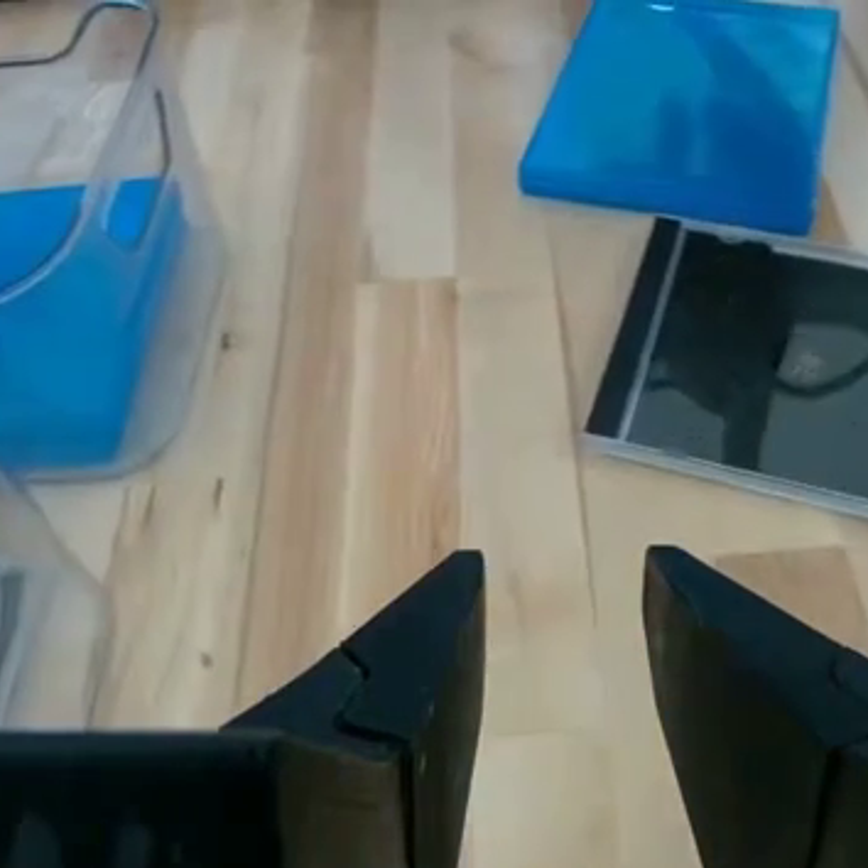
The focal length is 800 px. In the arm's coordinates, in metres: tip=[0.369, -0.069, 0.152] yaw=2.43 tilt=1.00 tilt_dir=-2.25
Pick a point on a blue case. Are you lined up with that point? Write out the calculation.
Blue case: at (680, 131)
Where the gripper would land if it went straight down: (562, 836)
Offset right in the picture ≈ 0.074 m
Offset up in the picture ≈ 0.326 m
Picture right, in the arm's axes = (cos(yaw), sin(yaw)) = (cos(2.43), sin(2.43)) = (-0.757, 0.653)
Picture up, in the arm's axes = (-sin(yaw), cos(yaw)) = (-0.653, -0.757)
Move = offset right × picture right + offset up × picture up = 0.074 × (-0.757, 0.653) + 0.326 × (-0.653, -0.757) = (-0.269, -0.198) m
Goal = tip + move = (0.369, -0.069) + (-0.269, -0.198) = (0.100, -0.267) m
Distance to move = √((-0.269)² + (-0.198)²) = 0.334 m
Lined up (within 0.02 m)? 0.334 ≥ 0.02, so no
